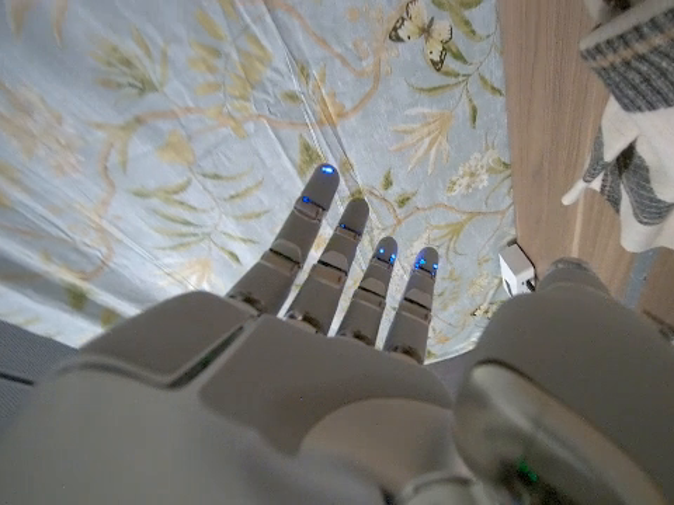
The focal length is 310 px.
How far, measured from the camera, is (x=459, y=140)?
1.552ft

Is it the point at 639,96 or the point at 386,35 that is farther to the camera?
the point at 386,35

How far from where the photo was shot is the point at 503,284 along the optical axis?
0.760m

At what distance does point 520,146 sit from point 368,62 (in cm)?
26.2

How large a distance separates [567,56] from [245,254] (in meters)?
0.490

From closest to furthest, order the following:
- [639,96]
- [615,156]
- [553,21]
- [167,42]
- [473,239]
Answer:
1. [639,96]
2. [615,156]
3. [553,21]
4. [167,42]
5. [473,239]

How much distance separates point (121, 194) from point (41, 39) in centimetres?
15.7

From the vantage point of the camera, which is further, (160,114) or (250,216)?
(250,216)

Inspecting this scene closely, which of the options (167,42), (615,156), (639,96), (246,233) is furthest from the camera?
(246,233)

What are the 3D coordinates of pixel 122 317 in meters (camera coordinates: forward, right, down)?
(0.582, -0.358, 0.104)

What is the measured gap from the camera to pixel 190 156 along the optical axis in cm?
42.9

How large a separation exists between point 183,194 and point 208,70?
15.7 cm

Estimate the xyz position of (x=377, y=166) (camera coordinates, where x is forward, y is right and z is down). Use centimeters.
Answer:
(47.7, 6.4, -12.1)

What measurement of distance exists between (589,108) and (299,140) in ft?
1.095

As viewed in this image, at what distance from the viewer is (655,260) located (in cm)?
27.8

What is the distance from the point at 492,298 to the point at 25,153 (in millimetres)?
888

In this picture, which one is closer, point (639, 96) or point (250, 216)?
point (639, 96)

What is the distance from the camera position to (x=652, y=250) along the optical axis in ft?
0.905

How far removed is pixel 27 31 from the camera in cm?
33.6

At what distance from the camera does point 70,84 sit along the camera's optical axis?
365 millimetres

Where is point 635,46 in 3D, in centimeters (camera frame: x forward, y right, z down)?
(12.9, 13.6, -8.7)

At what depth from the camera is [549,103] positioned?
344mm

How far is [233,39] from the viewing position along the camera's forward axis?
0.357 metres
